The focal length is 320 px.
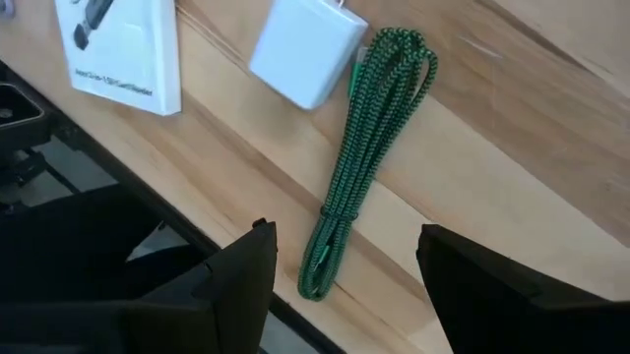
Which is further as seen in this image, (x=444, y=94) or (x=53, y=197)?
(x=53, y=197)

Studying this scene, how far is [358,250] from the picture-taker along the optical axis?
0.199 meters

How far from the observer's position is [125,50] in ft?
0.622

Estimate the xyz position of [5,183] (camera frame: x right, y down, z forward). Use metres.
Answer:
(-1.857, 0.029, 1.865)

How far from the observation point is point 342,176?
171 millimetres

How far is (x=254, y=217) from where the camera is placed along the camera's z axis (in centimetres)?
22.2

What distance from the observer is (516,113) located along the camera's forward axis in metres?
0.138

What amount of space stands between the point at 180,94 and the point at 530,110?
0.636 ft

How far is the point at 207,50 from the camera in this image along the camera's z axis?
18.6 centimetres

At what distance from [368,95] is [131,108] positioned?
0.580ft

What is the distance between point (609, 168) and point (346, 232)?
0.414 feet

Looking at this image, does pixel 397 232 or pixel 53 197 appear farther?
pixel 53 197

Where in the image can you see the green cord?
(366,156)

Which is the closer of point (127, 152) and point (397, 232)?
point (397, 232)

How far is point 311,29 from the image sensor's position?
13.4cm

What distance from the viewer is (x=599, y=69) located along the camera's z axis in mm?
122

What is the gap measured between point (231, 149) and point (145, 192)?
0.333ft

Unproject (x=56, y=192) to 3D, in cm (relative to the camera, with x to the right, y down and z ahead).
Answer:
(-155.9, 8.1, 186.8)
